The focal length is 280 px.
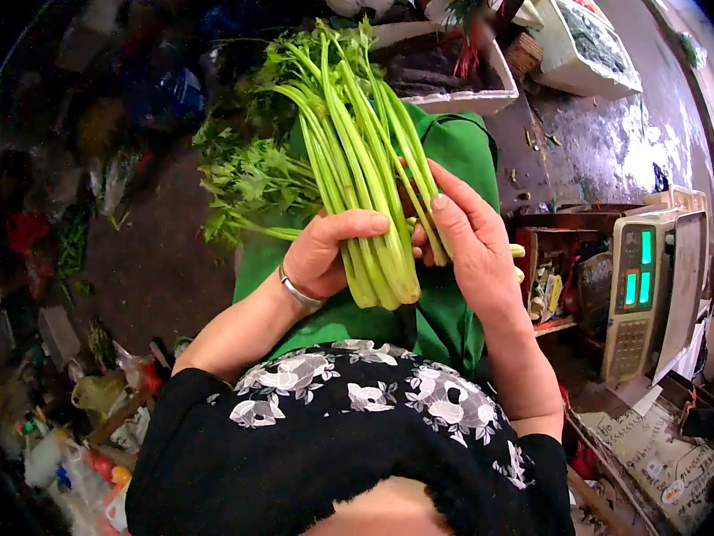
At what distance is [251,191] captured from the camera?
0.928 feet

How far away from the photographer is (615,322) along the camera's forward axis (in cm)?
31.9

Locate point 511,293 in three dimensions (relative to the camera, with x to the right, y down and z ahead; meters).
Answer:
(0.124, 0.021, 0.196)

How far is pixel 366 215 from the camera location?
21.6 centimetres

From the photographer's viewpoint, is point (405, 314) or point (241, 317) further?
point (405, 314)

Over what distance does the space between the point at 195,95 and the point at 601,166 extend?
5.259 ft

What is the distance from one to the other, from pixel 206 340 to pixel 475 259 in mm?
284

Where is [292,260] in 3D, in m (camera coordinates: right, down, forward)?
(-0.059, -0.007, 0.247)

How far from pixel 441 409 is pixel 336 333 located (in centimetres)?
13.9

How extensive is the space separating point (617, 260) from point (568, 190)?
2.495 ft

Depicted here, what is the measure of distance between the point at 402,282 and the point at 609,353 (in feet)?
1.546

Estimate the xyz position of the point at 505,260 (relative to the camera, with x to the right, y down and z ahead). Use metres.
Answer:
(0.119, -0.006, 0.197)

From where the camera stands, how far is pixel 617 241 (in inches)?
11.76

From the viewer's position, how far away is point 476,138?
0.310m

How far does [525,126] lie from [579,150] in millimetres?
407

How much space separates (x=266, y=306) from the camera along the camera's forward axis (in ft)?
0.869

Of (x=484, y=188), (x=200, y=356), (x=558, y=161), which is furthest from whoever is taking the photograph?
(x=558, y=161)

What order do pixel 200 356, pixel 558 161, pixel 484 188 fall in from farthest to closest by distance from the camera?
pixel 558 161, pixel 484 188, pixel 200 356

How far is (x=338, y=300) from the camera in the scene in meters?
0.304

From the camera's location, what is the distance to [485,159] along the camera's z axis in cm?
31.0

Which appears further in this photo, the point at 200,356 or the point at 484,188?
the point at 484,188

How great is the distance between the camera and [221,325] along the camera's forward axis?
10.59 inches
